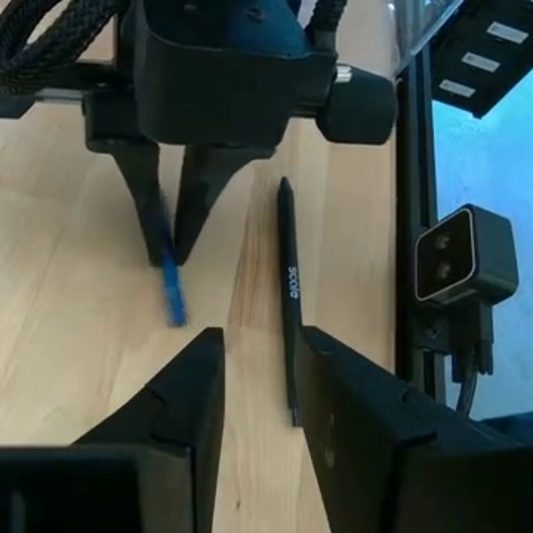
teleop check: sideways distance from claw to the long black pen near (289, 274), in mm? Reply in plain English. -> Something like 31 mm right.
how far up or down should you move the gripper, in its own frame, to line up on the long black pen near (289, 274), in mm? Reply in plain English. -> Shift 37 mm down.
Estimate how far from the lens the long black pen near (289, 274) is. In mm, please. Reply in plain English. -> Estimated at 265 mm.
